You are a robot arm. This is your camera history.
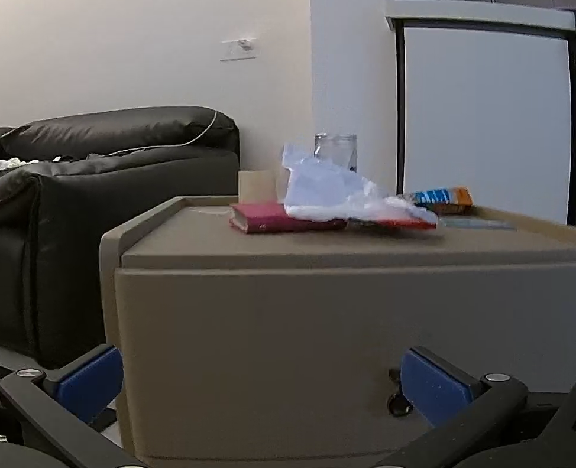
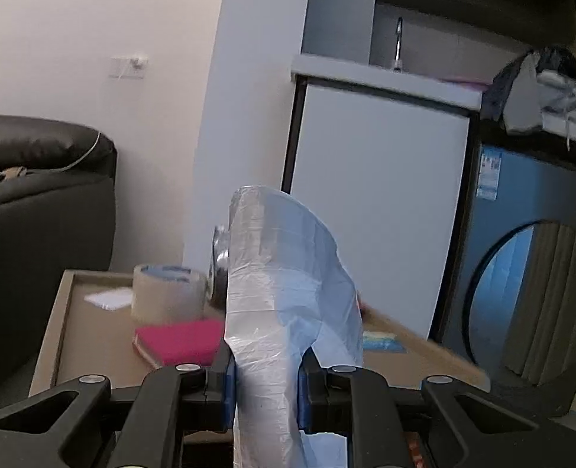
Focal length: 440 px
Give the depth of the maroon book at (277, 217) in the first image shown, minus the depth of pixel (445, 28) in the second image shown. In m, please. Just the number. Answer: -1.210
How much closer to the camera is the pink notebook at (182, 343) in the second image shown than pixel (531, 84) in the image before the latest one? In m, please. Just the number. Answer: 0.551
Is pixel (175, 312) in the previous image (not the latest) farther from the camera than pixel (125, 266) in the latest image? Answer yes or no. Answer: No.
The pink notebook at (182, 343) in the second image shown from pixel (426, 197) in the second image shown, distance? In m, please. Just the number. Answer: 0.890
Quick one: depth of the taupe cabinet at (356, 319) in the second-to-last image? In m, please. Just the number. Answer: 0.306
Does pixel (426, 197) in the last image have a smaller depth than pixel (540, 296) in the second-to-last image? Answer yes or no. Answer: No.
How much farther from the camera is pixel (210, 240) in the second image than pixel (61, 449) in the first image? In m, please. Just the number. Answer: 1.201
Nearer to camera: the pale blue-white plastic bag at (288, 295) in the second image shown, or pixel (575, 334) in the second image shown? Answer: pale blue-white plastic bag at (288, 295) in the second image shown
